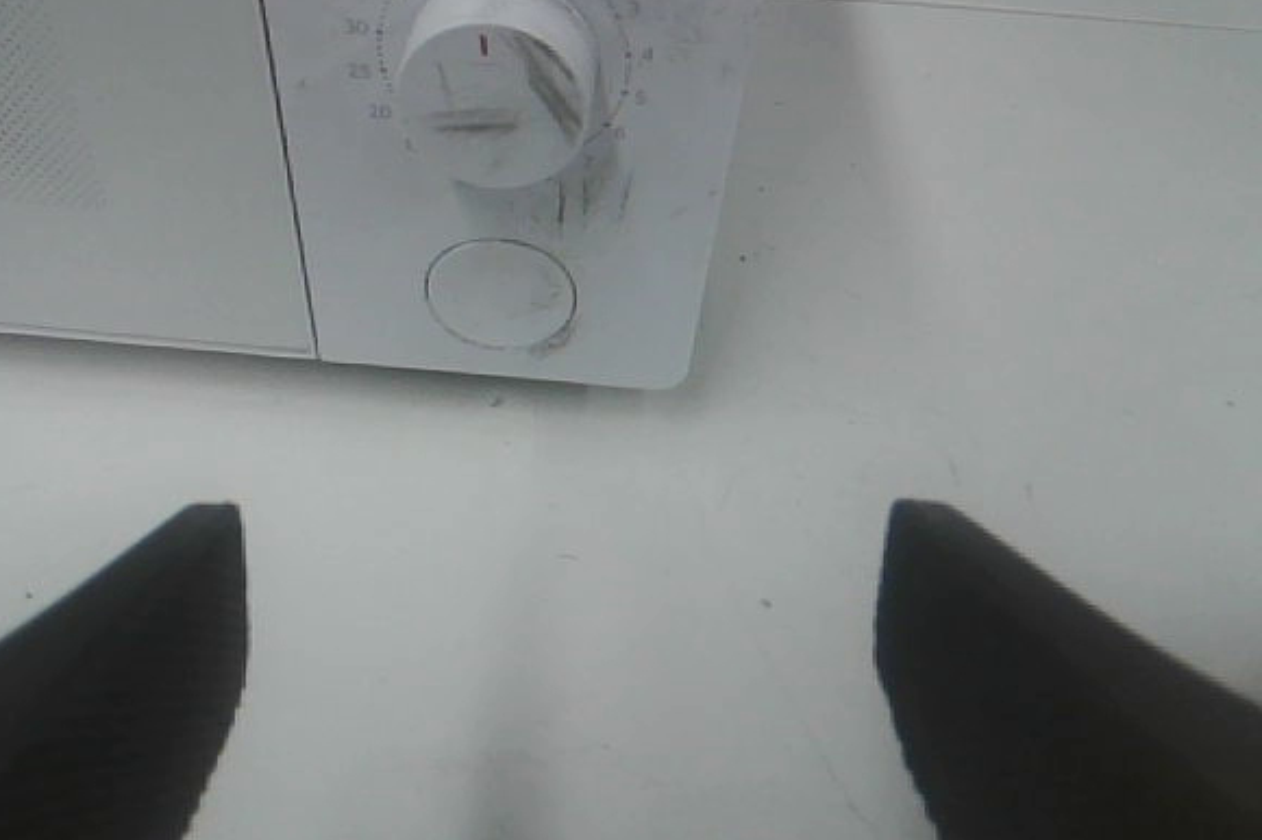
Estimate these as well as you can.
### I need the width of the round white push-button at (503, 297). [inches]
Looks like 1.4 inches.

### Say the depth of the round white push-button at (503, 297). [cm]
It's roughly 25.5 centimetres from the lens.

